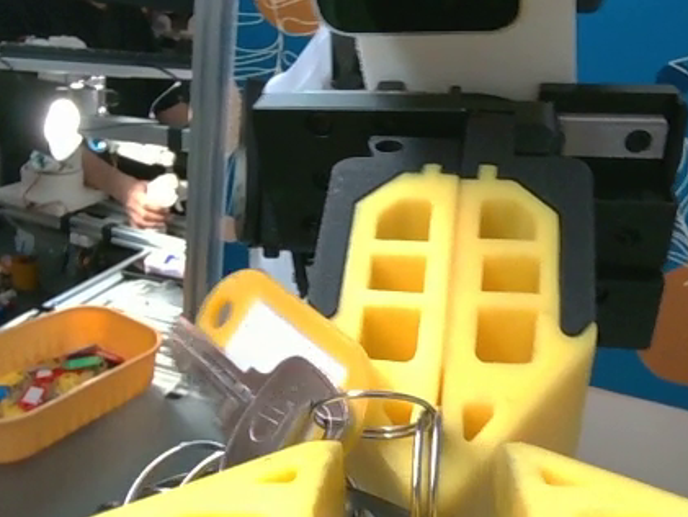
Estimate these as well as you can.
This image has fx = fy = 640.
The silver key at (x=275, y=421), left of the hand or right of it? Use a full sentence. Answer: To bring the tool in line with the silver key at (x=275, y=421), nudge it left.
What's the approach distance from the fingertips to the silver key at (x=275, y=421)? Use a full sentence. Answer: The forward distance from the fingertips along the gripper's axis to the silver key at (x=275, y=421) is 7 millimeters.
